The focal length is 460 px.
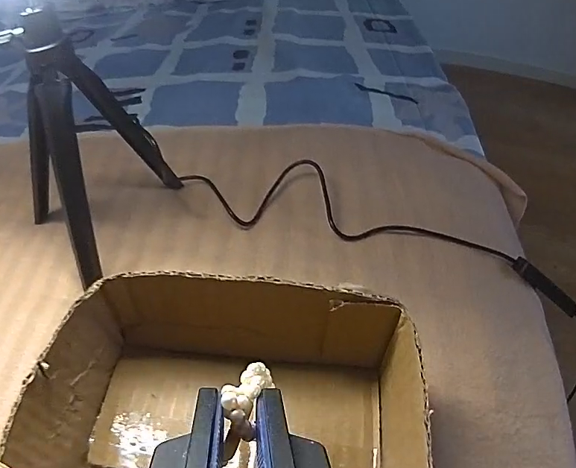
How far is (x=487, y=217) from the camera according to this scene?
0.369m

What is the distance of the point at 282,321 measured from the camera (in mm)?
235

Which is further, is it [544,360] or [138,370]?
[544,360]

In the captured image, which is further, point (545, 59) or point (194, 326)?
point (545, 59)

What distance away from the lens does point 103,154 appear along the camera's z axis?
430 millimetres

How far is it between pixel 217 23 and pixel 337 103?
15.65 inches

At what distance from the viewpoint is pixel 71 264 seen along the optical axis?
0.324m

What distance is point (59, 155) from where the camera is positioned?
268 mm

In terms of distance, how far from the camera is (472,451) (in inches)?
8.80

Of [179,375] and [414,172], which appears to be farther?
[414,172]

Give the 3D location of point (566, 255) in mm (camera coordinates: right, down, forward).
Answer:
(559, 28, 794)

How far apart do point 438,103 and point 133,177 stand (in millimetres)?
367

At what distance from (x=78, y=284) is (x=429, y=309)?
249 mm

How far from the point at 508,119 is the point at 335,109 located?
914 millimetres

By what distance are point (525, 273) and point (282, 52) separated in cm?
48.7

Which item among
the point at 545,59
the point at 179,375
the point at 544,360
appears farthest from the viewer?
the point at 545,59

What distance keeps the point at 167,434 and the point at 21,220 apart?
0.258 m

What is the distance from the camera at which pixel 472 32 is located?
1.372 m

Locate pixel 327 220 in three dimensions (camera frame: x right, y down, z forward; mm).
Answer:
(30, -10, 353)

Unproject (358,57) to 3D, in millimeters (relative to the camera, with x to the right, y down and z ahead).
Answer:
(109, -265, 647)

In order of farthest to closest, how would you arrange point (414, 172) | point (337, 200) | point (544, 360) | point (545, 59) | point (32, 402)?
point (545, 59), point (414, 172), point (337, 200), point (544, 360), point (32, 402)

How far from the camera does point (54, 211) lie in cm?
37.1

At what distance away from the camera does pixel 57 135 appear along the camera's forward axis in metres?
0.263
